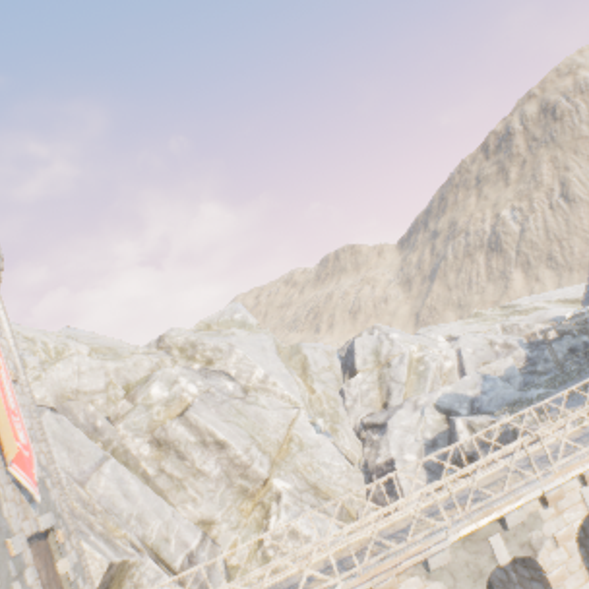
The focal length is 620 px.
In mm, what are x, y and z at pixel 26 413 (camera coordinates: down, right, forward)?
(3615, -8021, 19408)

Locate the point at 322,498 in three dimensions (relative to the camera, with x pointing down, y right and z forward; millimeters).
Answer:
(10541, 1570, 32017)

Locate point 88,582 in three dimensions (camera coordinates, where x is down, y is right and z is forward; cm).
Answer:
(882, -623, 1960)

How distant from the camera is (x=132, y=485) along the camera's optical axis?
1065 inches

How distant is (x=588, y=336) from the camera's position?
39606mm

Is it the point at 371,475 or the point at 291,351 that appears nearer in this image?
the point at 371,475

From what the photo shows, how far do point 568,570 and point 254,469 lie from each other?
57.6 ft

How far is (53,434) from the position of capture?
26.1 meters

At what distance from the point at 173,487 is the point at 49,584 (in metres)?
13.7

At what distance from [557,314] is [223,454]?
2918cm

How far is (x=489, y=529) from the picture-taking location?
1613cm

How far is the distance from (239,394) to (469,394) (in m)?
13.3

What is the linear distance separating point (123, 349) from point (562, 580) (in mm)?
27813

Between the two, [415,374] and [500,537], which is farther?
[415,374]

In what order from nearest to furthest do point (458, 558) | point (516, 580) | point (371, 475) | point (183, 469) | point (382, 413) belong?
point (458, 558) → point (516, 580) → point (183, 469) → point (371, 475) → point (382, 413)

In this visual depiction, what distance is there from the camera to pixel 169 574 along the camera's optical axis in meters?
24.4

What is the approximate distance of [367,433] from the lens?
35.9m

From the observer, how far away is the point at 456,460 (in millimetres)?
30755

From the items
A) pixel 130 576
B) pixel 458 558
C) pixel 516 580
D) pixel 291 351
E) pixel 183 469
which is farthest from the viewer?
pixel 291 351

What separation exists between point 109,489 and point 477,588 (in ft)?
52.0

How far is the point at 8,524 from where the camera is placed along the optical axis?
45.5 ft

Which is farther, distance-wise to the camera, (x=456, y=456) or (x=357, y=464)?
(x=357, y=464)

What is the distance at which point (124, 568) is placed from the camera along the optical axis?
22.9m
